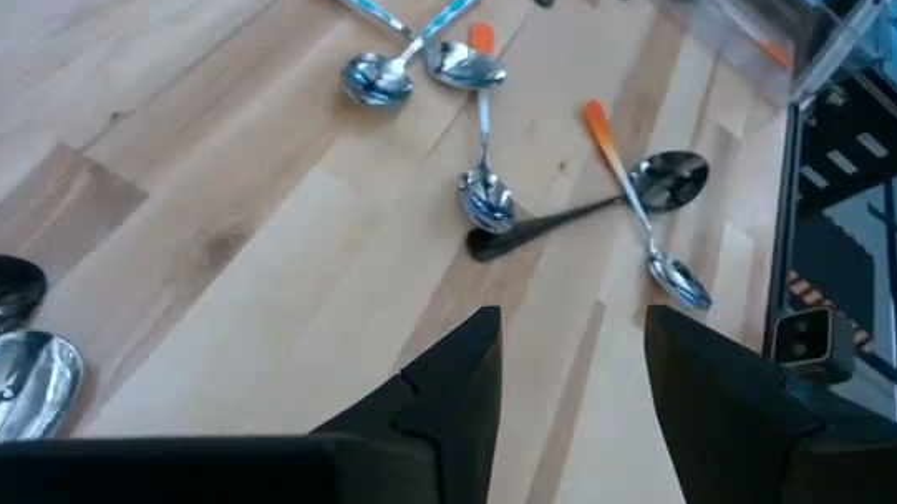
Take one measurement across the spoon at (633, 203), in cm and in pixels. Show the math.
Actual size ≈ 15.6 cm
Edge pixels: (585, 117), (693, 307)
Size in pixels = sqrt((693 - 585)^2 + (307 - 117)^2) = 219 px
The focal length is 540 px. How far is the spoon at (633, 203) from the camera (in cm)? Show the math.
Distance from the camera = focal length * actual size / size in pixels = 540 * 15.6 / 219 = 38.5 cm
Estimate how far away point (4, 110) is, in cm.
22.2
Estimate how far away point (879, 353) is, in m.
1.86
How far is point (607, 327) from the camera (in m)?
0.33
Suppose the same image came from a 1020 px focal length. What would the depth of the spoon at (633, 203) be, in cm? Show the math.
Distance from the camera = focal length * actual size / size in pixels = 1020 * 15.6 / 219 = 72.7 cm
